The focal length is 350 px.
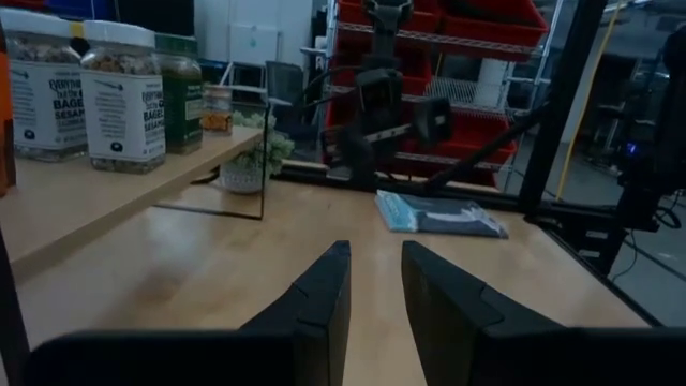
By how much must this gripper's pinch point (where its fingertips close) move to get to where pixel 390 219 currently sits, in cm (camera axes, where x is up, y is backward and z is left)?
(-1.9, -49.4, -6.8)

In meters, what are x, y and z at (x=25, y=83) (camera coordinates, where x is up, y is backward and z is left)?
(0.082, -0.247, 0.230)

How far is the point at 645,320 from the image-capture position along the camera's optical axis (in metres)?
0.416

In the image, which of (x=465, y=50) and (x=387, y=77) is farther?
(x=465, y=50)

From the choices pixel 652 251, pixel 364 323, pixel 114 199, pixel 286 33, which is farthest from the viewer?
pixel 286 33

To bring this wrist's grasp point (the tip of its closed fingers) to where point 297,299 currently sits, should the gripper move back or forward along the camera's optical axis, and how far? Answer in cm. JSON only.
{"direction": "back", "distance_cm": 4.1}

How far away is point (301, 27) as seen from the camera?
15.043ft

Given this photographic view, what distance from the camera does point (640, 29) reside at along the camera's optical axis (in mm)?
4290

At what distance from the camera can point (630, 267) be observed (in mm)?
2357

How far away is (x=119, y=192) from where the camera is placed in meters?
0.233

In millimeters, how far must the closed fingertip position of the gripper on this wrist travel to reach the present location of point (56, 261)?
168

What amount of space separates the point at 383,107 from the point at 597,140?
5.431m

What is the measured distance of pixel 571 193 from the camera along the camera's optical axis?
11.550 feet

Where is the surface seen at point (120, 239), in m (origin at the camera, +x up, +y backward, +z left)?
(-0.055, -0.442, 0.289)

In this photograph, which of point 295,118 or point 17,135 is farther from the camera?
point 295,118

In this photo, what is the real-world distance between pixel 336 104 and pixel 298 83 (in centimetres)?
145.2

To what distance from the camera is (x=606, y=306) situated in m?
0.438

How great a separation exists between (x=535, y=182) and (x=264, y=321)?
781 mm

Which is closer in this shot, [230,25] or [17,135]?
[17,135]

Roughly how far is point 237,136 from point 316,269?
0.397 metres

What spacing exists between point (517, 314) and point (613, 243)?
2.822 ft

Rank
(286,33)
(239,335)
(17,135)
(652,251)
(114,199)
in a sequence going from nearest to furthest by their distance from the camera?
(239,335) → (114,199) → (17,135) → (652,251) → (286,33)

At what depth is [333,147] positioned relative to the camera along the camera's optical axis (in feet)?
1.550

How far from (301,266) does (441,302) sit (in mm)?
378

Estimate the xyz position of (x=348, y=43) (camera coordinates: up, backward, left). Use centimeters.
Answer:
(93.6, -211.0, -2.1)

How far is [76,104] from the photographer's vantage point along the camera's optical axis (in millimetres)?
274

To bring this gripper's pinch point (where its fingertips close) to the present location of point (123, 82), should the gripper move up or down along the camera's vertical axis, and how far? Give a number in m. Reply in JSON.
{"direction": "up", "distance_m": 0.100}
